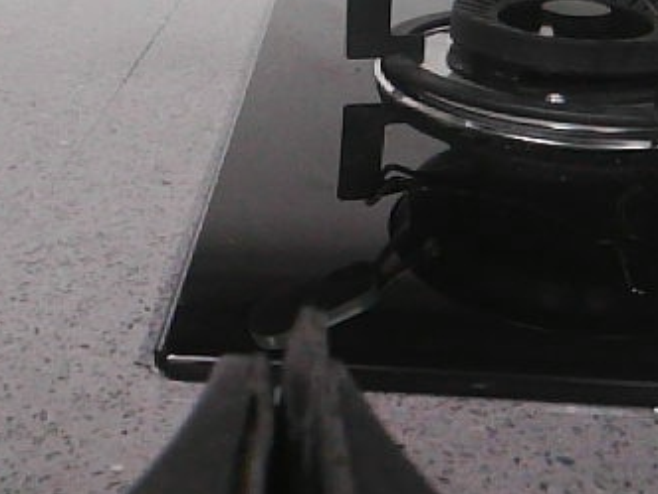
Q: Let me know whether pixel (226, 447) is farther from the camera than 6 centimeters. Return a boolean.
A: True
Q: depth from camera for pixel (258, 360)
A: 11.8 centimeters from the camera.
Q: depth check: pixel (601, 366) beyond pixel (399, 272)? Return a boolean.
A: False
